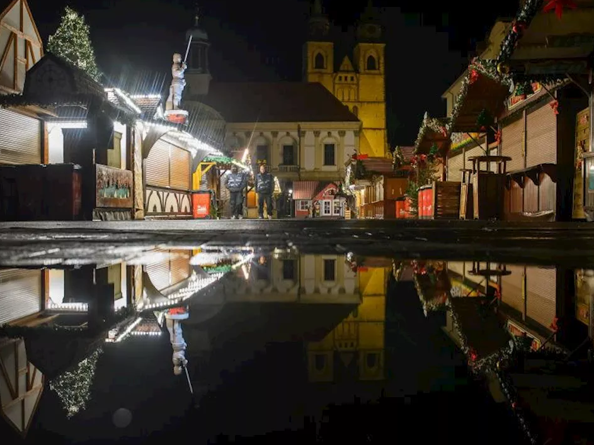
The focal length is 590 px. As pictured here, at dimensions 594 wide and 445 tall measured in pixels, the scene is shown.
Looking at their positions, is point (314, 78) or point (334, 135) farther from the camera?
point (314, 78)

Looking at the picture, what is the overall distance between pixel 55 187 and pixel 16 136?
237 inches

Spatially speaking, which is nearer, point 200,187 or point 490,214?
point 490,214

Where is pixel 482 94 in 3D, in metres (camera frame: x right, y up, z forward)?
(5.56, 3.87, 17.87)

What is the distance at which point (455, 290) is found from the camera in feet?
6.83

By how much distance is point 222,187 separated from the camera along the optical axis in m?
34.3

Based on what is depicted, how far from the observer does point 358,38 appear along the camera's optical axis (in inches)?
2679

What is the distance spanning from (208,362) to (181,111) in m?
21.8

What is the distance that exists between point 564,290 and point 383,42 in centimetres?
6940

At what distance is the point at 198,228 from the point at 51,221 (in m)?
6.09

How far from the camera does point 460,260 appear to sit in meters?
3.17

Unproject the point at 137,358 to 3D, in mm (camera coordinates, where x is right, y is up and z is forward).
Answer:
(-278, -237, 1015)

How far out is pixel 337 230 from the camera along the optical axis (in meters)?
7.91

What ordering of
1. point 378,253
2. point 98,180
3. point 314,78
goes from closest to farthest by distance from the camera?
point 378,253 → point 98,180 → point 314,78

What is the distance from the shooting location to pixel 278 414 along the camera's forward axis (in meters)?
0.77

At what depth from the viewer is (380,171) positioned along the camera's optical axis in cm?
3012

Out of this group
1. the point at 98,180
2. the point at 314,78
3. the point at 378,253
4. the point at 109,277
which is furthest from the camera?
the point at 314,78

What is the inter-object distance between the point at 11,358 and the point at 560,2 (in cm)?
1093

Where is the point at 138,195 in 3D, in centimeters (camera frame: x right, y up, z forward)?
(-497, 85, 1809)

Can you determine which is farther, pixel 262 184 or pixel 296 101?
pixel 296 101

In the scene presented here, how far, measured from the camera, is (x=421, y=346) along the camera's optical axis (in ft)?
3.82

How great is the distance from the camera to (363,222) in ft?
44.5

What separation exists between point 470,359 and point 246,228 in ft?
24.5
